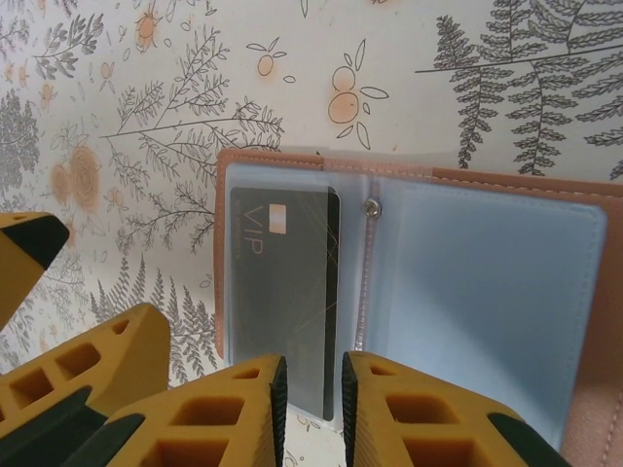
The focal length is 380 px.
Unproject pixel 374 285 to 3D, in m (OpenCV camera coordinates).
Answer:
(0.023, 0.019, 0.141)

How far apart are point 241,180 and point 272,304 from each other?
0.172 ft

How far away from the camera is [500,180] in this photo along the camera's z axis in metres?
0.111

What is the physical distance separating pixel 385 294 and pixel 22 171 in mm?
352

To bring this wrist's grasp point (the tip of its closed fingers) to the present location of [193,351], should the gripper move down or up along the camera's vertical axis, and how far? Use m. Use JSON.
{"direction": "down", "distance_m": 0.033}

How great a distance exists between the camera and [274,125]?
15.9 cm

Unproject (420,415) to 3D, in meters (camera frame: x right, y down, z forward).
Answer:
(0.021, 0.035, 0.073)

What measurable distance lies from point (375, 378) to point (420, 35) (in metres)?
0.103

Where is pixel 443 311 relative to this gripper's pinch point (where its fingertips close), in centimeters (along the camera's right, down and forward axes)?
(4.2, -0.8, 3.2)

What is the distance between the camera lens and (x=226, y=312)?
6.85 inches

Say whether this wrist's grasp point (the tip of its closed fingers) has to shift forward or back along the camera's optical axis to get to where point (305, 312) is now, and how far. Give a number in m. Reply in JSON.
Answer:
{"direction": "forward", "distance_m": 0.052}

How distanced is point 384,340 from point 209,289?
0.100 metres

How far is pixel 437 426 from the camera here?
2.38 inches

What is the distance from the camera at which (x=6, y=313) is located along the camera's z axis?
178 mm

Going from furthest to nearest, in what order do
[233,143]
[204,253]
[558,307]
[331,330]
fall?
[204,253] > [233,143] > [331,330] > [558,307]

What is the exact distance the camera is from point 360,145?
137mm

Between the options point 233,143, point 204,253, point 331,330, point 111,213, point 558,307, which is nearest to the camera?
point 558,307

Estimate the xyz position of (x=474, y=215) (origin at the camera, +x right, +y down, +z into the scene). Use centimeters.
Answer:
(4.9, -0.5, 11.6)

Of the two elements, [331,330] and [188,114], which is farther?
[188,114]

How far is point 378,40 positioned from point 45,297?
36.2 cm

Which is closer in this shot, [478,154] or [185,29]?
[478,154]

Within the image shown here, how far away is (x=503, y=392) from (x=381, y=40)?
4.71 inches

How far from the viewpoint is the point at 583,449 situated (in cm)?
10.7

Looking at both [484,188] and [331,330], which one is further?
[331,330]

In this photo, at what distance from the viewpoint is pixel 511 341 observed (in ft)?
0.376

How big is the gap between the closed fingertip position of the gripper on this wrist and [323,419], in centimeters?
6.8

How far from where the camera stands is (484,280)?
117 millimetres
